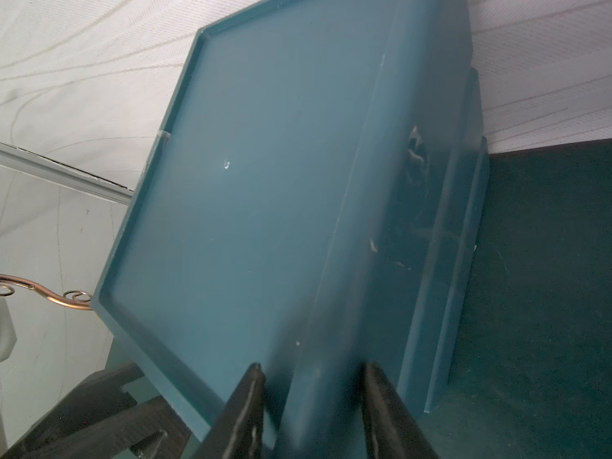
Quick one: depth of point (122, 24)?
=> That's 214 mm.
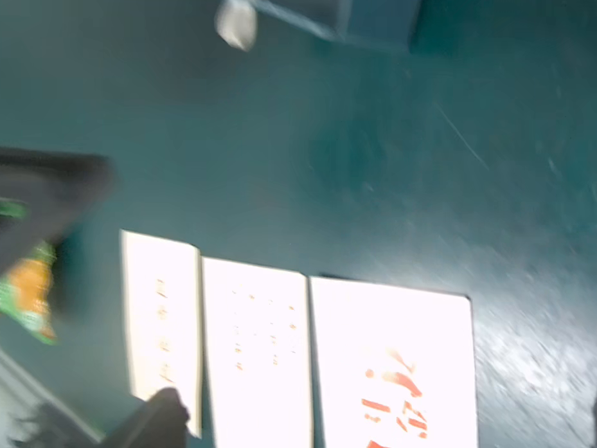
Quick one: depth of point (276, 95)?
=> That's 286 mm.
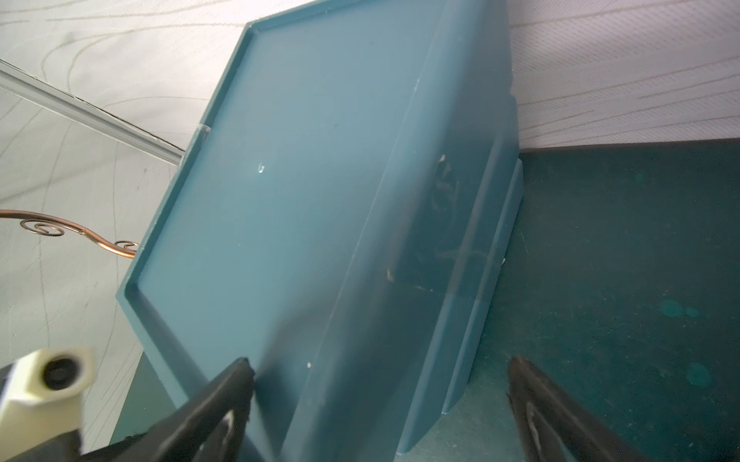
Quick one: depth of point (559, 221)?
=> That's 259 mm.
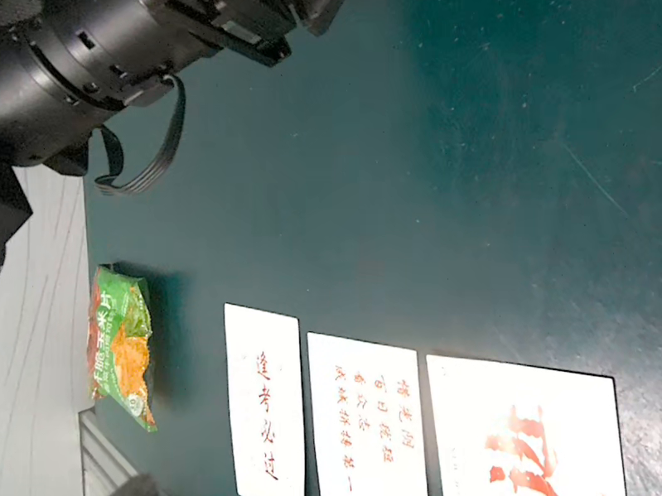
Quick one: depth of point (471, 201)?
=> That's 258 mm.
